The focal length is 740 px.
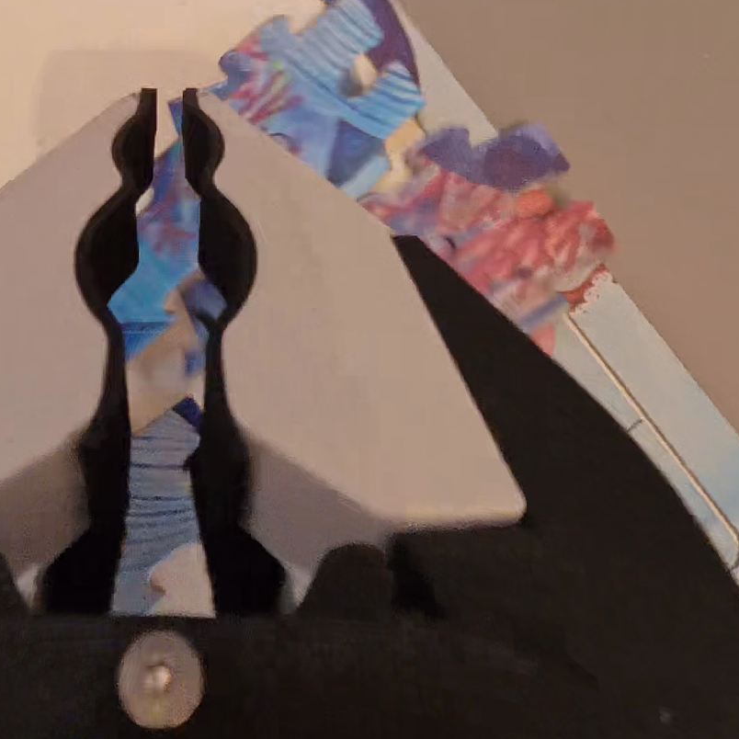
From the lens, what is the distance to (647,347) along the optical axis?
19.6cm

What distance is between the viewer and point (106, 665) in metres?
0.05

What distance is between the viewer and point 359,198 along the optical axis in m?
0.18

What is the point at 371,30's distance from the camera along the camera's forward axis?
0.17 metres

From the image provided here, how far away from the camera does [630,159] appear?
0.19 m

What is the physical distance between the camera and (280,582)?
18.8cm

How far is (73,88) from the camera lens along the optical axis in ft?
0.54

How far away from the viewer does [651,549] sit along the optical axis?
7.6cm
